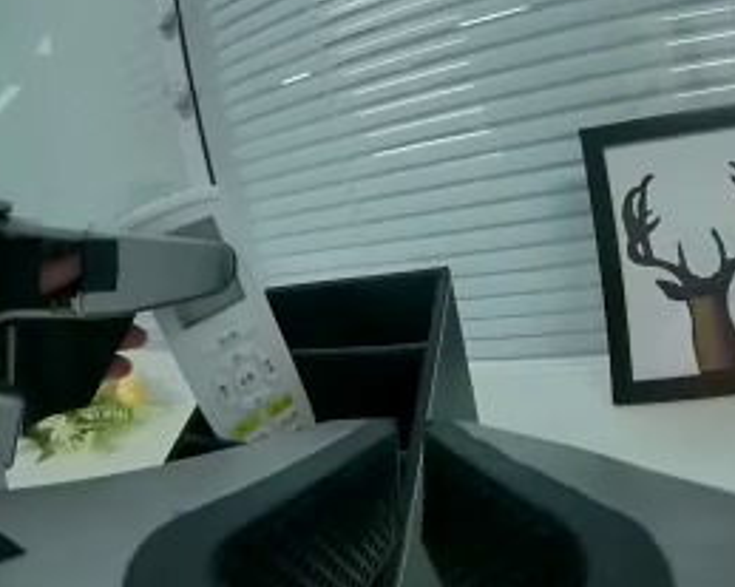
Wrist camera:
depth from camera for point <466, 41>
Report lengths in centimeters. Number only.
32.2
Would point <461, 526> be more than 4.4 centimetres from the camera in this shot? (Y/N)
Y
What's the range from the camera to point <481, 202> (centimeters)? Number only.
37.3
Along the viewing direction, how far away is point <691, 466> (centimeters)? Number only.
23.3
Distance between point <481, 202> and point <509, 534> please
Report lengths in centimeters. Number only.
33.3
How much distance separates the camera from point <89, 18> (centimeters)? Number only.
48.8
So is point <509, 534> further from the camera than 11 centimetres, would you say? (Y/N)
N
